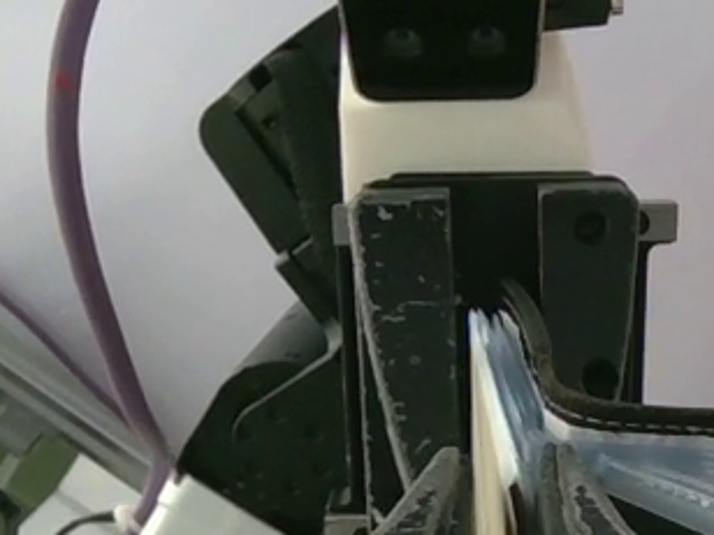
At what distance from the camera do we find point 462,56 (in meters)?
0.22

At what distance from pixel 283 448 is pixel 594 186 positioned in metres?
0.16

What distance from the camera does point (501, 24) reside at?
0.21 metres

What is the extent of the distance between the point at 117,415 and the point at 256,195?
504mm

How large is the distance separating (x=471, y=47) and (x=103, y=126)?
0.53 m

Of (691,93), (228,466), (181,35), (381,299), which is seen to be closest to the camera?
(381,299)

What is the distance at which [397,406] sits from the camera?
0.21m

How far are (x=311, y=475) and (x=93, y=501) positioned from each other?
1.664 feet

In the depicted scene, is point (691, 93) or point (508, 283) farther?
point (691, 93)

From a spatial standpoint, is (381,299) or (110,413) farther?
(110,413)

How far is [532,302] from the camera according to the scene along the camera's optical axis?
0.21m

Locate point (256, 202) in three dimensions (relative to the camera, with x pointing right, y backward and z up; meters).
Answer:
(-0.030, -0.323, 0.020)

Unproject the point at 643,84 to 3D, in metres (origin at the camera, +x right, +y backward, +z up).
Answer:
(0.173, -0.592, 0.111)

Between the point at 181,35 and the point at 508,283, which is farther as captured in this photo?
the point at 181,35

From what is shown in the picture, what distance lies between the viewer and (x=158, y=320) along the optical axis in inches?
29.61

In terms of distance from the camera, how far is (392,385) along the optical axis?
209mm

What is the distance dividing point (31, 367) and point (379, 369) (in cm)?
61.6

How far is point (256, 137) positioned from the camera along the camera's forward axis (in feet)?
1.03

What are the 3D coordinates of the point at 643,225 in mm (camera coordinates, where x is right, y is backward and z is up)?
(66, -225, 10)

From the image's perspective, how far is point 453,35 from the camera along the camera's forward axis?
0.22 m

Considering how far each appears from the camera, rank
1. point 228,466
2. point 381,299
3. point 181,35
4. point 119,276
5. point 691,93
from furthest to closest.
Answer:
point 119,276 > point 181,35 > point 691,93 > point 228,466 > point 381,299

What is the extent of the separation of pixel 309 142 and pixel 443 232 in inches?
3.89

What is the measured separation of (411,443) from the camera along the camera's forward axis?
0.670 ft
